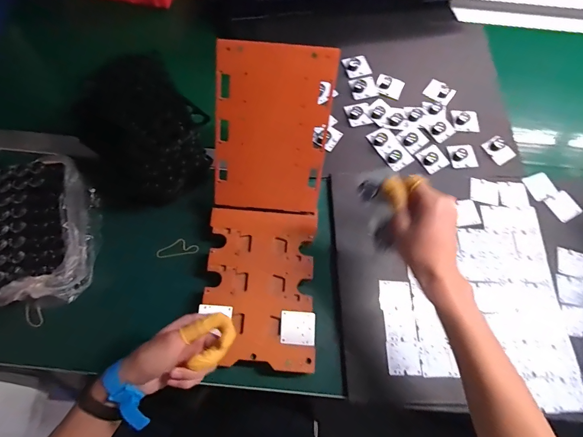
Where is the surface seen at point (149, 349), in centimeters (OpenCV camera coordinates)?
(-15.6, 14.2, 36.2)

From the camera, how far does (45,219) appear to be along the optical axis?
480mm

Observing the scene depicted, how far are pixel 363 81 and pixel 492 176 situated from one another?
0.293m

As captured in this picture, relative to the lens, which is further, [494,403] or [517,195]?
[517,195]

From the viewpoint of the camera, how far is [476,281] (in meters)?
0.571

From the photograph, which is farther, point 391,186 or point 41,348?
point 41,348

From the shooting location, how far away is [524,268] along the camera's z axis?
584mm

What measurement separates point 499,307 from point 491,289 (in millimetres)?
29

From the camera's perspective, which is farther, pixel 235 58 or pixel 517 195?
pixel 517 195

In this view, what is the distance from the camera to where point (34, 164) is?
1.629 ft

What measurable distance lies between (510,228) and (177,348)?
0.564 meters

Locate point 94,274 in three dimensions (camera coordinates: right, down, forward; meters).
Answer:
(-0.313, 0.090, 0.521)

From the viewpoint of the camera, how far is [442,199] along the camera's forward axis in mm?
387

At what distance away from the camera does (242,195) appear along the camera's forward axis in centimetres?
52.5

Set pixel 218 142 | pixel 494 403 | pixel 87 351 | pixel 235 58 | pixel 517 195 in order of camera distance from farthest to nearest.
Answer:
1. pixel 517 195
2. pixel 87 351
3. pixel 218 142
4. pixel 235 58
5. pixel 494 403

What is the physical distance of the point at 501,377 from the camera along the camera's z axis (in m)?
0.367

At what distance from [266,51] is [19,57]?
0.727 m

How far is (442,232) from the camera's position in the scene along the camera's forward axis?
1.257 feet

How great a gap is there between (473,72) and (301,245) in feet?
1.687

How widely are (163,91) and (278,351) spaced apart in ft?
1.344

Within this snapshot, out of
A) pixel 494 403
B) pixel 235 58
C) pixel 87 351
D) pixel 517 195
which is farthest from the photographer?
pixel 517 195

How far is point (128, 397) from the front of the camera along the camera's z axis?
0.356 meters

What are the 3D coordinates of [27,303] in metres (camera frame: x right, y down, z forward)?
(-0.386, 0.123, 0.472)
